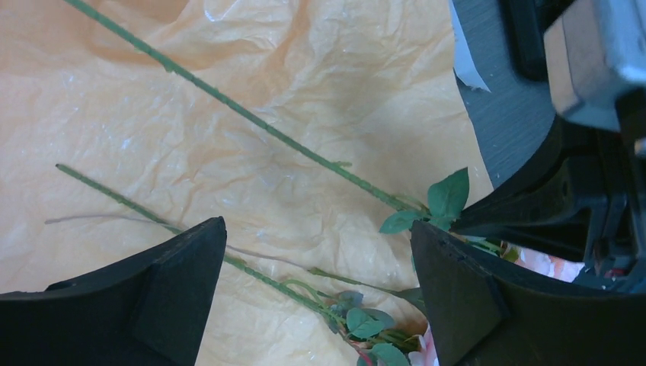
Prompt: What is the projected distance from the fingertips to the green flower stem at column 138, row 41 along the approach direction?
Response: 17.9 cm.

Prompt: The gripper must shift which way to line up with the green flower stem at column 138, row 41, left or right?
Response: Left.

